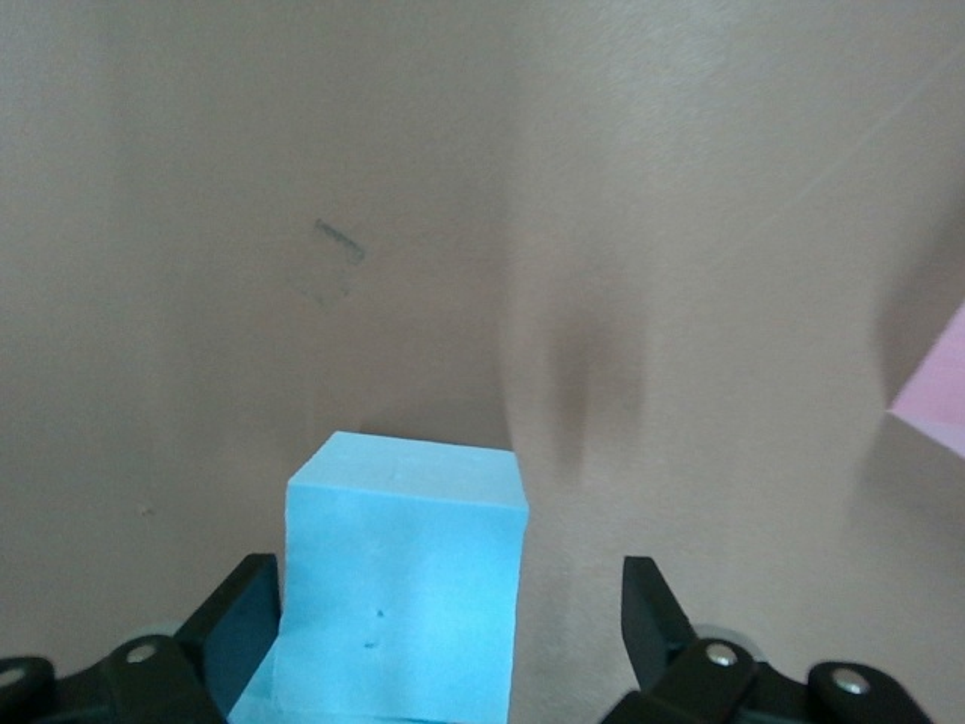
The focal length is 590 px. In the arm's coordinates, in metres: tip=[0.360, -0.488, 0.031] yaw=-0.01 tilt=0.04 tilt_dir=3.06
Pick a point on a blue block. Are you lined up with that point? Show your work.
Blue block: pixel (404, 582)
Where the gripper would land: (450, 589)
Offset right in the picture ≈ -0.008 m
Offset up in the picture ≈ 0.013 m
Picture right, in the arm's axes = (cos(yaw), sin(yaw)) = (cos(-0.01), sin(-0.01)) = (1.000, -0.010)
Picture up, in the arm's axes = (-sin(yaw), cos(yaw)) = (0.010, 1.000)
Move = offset right · picture right + offset up · picture up = -0.008 · (1.000, -0.010) + 0.013 · (0.010, 1.000) = (-0.008, 0.013) m
Target = tip + move = (0.360, -0.488) + (-0.008, 0.013) = (0.352, -0.475) m
Length of the move = √((-0.008)² + 0.013²) = 0.015 m
Lined up (within 0.02 m)? 0.015 < 0.02, so yes
